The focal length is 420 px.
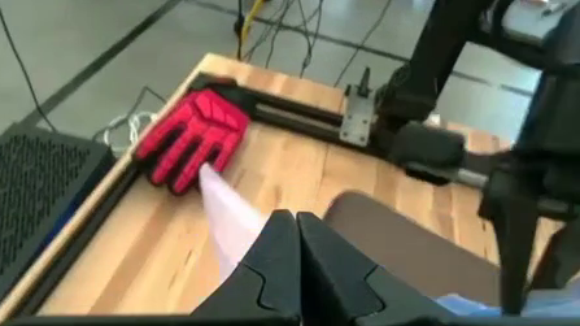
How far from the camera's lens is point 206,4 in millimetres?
2967

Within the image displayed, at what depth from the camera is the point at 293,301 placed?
62 millimetres

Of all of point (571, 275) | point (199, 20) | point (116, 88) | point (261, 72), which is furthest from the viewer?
point (199, 20)

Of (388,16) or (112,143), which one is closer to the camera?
(112,143)

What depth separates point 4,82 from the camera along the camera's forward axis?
77.74 inches

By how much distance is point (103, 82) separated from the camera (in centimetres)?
210.2

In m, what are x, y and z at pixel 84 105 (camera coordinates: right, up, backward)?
(-0.981, 0.273, -1.944)

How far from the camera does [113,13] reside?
2.64m

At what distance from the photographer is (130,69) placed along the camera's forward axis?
87.43 inches

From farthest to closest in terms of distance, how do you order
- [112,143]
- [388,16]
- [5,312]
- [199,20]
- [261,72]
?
[388,16]
[199,20]
[112,143]
[261,72]
[5,312]

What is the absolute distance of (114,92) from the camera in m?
2.06

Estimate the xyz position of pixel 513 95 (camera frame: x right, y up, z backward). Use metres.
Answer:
(1.366, 0.415, -2.653)

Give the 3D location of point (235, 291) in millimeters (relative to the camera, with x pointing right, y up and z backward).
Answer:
(-8, -20, -64)

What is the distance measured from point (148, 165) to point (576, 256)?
0.51 metres

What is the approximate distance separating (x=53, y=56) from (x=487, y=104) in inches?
96.97

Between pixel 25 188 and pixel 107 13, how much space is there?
2.17 meters

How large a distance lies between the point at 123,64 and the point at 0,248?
1.73m

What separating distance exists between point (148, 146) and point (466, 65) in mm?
2720

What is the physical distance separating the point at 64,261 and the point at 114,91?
1740mm

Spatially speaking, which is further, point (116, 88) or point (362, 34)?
point (362, 34)

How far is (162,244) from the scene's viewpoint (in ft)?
1.84

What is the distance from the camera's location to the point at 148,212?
0.59m

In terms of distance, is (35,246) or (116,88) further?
(116,88)
